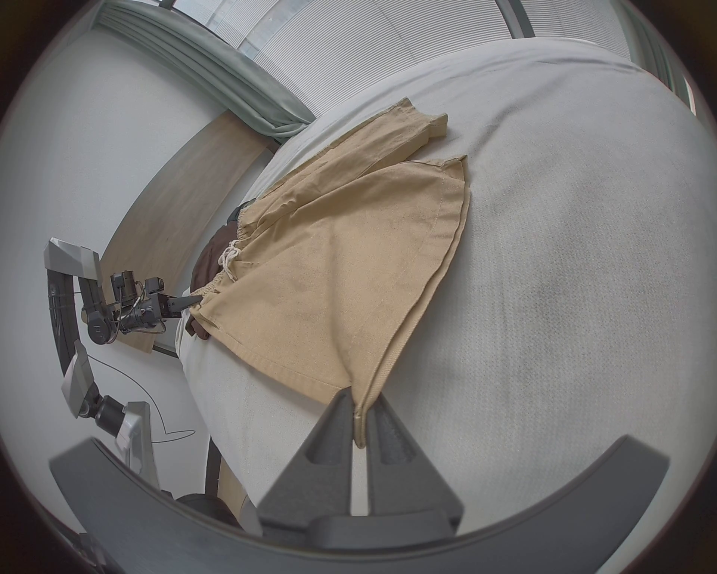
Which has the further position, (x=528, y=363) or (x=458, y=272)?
(x=458, y=272)

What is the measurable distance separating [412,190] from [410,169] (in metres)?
0.023

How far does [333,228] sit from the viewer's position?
0.202m

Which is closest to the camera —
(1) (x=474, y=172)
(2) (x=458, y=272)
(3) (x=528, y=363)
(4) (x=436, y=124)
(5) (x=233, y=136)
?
(3) (x=528, y=363)

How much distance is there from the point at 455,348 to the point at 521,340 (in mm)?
39

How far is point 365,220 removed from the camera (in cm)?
18.2

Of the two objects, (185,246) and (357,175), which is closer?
(357,175)

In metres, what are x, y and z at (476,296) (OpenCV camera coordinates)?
(0.074, 0.005, 0.110)

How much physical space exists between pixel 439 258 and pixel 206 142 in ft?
4.565

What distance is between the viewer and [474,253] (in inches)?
4.77

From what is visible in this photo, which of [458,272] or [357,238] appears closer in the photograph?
[458,272]

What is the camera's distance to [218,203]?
2.808 ft

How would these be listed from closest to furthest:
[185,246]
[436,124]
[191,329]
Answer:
1. [436,124]
2. [191,329]
3. [185,246]

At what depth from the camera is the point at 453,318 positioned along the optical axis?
0.373ft

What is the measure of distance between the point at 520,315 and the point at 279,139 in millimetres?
1574

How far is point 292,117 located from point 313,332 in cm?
142.1

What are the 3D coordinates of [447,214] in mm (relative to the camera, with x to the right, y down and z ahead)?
(67, -54, 131)

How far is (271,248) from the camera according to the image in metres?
0.272

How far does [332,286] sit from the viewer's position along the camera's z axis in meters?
0.161

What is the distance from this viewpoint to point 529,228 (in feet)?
0.331

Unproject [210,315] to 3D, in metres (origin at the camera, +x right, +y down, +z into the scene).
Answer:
(-0.218, 0.042, 0.241)

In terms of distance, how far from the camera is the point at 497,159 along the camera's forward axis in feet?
0.439

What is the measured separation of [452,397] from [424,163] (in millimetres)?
191
